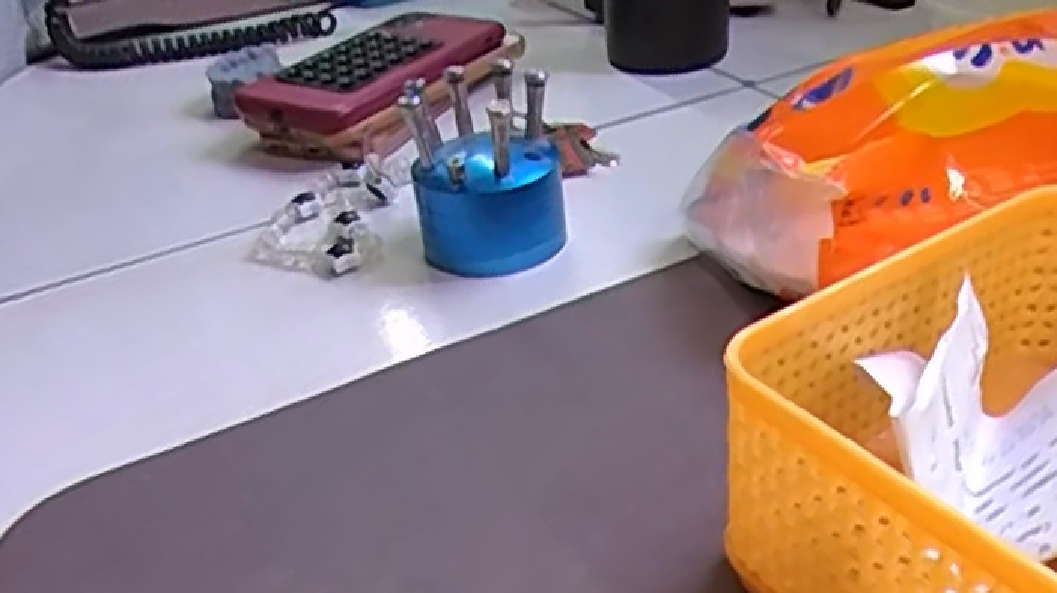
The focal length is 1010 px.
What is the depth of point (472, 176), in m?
0.369
